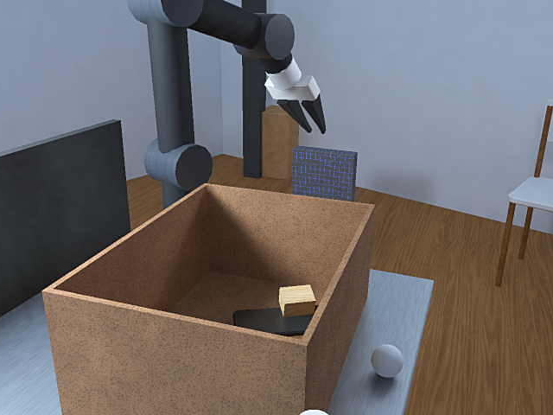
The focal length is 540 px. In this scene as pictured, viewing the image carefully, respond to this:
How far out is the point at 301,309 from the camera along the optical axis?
83.1 centimetres

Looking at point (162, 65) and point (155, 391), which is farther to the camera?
point (162, 65)

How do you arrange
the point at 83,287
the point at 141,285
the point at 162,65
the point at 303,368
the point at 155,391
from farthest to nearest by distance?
1. the point at 162,65
2. the point at 141,285
3. the point at 83,287
4. the point at 155,391
5. the point at 303,368

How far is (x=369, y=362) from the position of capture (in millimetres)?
748

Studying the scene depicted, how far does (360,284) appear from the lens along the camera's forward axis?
0.808 metres

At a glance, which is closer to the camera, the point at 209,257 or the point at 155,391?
the point at 155,391

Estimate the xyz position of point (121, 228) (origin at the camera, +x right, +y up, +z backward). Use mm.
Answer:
(-339, -46, -1178)

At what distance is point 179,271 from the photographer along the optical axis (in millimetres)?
876

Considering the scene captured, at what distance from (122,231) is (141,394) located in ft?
2.096

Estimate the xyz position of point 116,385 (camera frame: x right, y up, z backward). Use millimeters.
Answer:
(-179, -198, -600)

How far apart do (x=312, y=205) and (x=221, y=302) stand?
220 mm

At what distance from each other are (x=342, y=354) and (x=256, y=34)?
23.40 inches

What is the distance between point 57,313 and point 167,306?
271 mm

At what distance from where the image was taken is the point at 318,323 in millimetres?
537

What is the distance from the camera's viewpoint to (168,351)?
55.7cm

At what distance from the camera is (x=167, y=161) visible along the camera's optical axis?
36.26 inches

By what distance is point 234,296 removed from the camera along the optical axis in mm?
905
